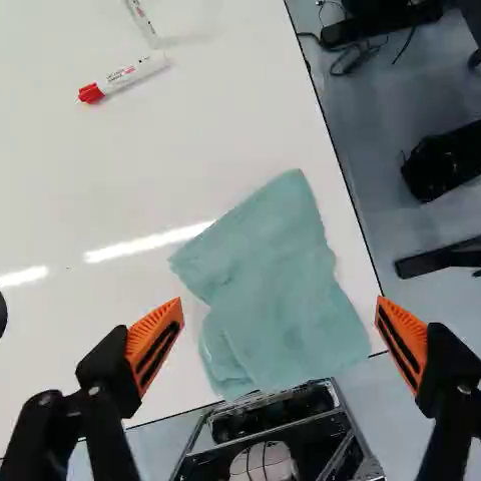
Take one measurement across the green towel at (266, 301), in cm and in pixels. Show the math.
Physical span: about 21.5 cm
Edge pixels: (231, 210), (298, 383)
Apparent span = sqrt((298 - 231)^2 + (383 - 210)^2) = 186 px
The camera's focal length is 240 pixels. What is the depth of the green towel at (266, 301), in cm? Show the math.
Depth = focal length * physical span / apparent span = 240 * 21.5 / 186 = 27.7 cm
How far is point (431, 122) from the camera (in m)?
1.120
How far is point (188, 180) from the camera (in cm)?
30.4
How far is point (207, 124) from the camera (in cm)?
30.7
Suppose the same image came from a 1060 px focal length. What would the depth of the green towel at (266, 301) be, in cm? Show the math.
Depth = focal length * physical span / apparent span = 1060 * 21.5 / 186 = 122.5 cm
